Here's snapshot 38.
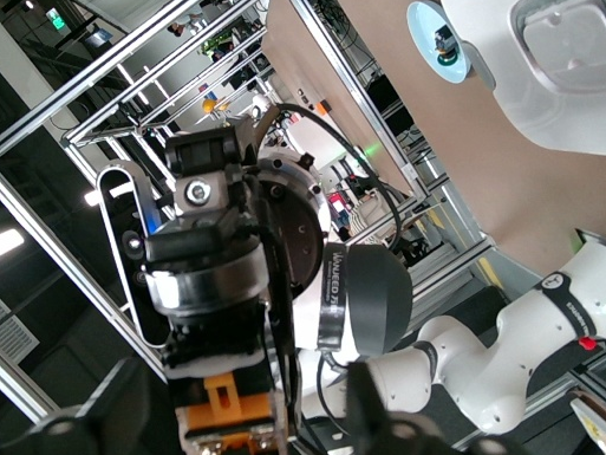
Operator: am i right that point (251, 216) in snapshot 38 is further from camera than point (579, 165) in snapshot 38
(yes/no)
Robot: No
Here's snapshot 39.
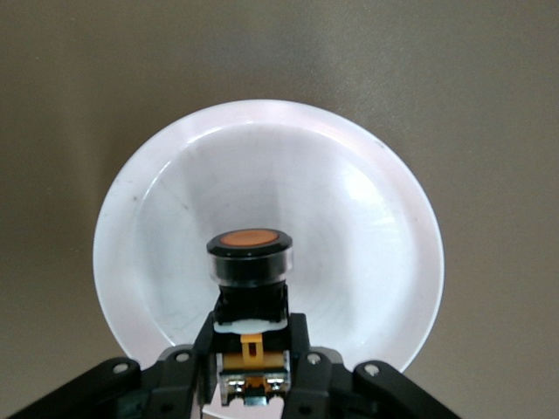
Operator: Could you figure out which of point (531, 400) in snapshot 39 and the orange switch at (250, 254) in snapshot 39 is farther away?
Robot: point (531, 400) in snapshot 39
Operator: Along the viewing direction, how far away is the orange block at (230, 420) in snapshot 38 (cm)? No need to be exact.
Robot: 19
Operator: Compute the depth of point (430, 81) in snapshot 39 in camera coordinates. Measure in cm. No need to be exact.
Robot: 17
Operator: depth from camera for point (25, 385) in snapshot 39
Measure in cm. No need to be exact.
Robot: 23
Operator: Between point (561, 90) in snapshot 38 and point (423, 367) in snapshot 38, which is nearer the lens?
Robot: point (561, 90) in snapshot 38
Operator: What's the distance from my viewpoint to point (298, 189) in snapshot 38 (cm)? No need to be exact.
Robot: 32
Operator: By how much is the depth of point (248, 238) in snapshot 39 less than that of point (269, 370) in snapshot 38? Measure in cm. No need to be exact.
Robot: 4
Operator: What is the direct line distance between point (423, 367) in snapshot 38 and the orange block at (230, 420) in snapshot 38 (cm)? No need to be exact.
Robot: 77
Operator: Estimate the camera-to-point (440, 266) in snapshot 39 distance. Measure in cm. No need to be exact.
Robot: 17
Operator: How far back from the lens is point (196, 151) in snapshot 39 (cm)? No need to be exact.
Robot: 18
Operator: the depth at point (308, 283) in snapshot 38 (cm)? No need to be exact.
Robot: 33
